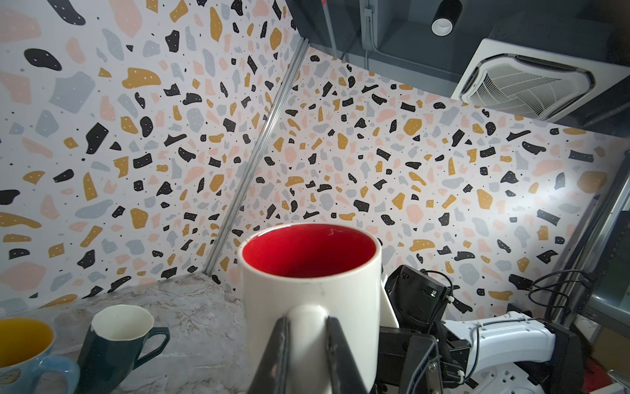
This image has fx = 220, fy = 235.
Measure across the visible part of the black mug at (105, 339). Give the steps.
Real span ≈ 10.0 cm
Edges: (91, 321), (130, 371)
Apparent span = sqrt((130 - 91)^2 + (371 - 321)^2) = 63 px
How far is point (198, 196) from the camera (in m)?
0.728
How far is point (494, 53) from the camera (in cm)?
185.0
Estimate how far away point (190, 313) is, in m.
0.624
